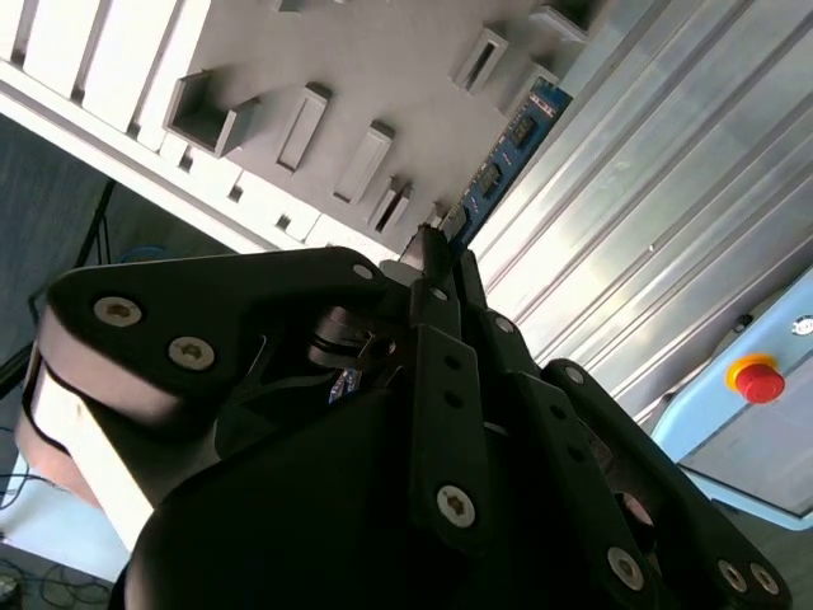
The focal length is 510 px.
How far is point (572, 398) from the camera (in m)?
0.119
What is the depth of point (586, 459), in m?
0.088
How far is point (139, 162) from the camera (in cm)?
35.9
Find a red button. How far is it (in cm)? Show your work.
Position in the image: (760, 384)
Edges: (746, 369), (775, 398)
Apparent span = √((775 − 746)² + (398 − 369)²) = 41 px
Actual span ≈ 2.9 cm
Distance = focal length × actual span / apparent span = 510 × 2.9 / 41 = 36.1 cm
